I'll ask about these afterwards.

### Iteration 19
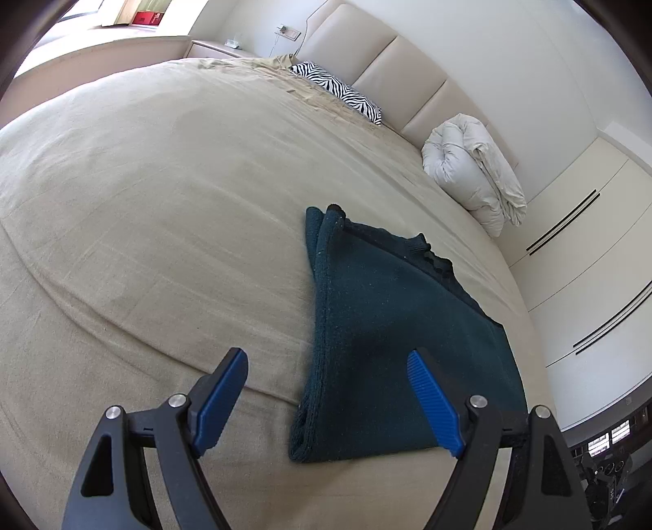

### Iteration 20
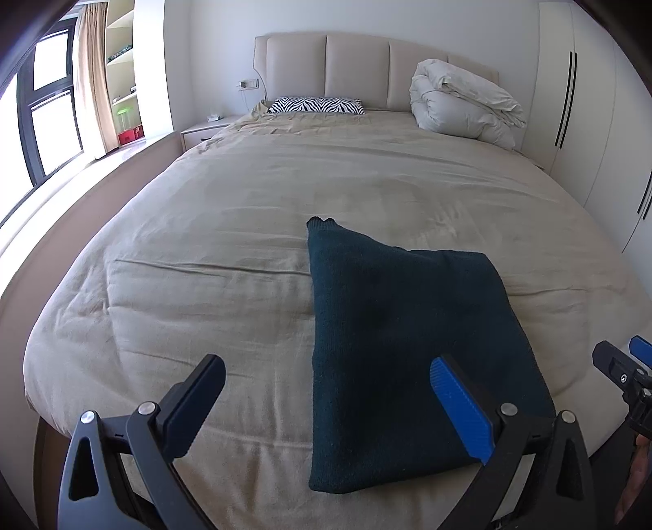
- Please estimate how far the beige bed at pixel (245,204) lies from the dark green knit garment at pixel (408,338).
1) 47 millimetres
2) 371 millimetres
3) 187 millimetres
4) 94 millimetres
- 2
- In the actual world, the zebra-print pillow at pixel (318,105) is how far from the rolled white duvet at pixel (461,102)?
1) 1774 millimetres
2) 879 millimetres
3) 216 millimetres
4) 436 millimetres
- 2
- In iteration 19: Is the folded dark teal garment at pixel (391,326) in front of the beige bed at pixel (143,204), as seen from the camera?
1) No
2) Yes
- 1
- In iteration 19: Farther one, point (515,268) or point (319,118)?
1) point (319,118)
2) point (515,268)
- 2
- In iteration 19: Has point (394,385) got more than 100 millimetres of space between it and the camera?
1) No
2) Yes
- 2
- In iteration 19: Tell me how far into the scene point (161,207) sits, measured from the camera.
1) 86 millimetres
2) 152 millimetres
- 2
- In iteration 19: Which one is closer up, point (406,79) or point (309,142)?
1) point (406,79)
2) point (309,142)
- 2
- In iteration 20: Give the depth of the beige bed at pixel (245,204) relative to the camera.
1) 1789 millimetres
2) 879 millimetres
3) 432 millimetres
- 3
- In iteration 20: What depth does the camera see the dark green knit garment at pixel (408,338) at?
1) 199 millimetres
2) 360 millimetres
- 1
